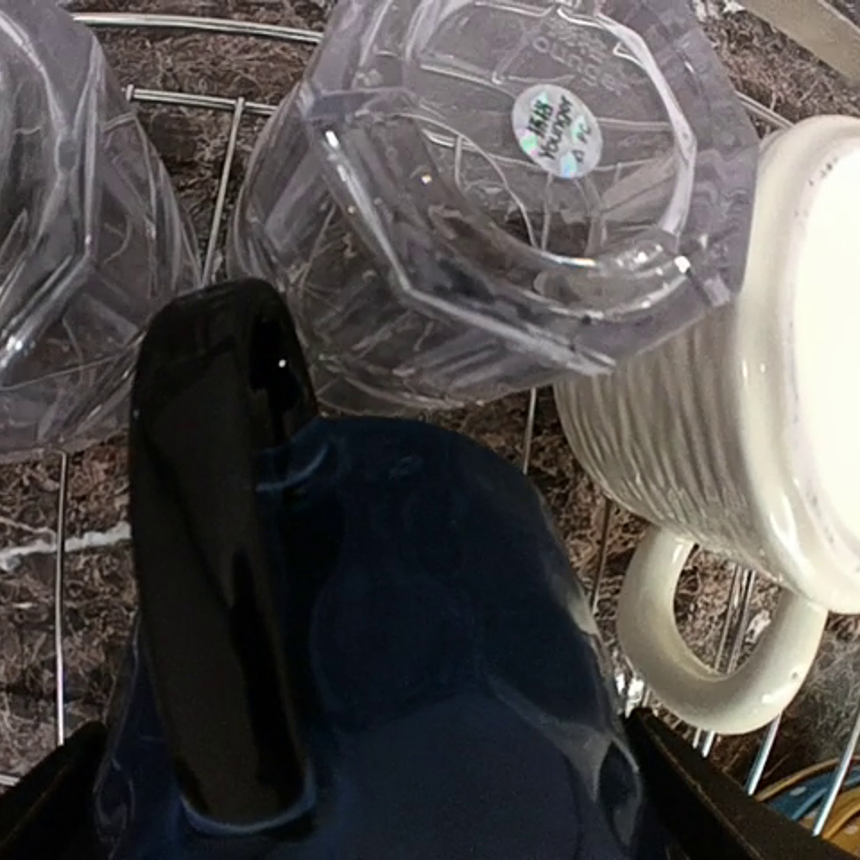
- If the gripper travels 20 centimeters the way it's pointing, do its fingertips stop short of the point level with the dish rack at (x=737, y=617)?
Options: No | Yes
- No
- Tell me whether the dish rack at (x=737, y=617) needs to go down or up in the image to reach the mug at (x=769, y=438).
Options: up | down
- up
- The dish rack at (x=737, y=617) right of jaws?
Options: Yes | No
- Yes
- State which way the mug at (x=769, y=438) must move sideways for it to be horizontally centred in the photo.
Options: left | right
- left
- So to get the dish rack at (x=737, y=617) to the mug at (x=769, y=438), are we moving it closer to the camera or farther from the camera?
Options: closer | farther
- closer
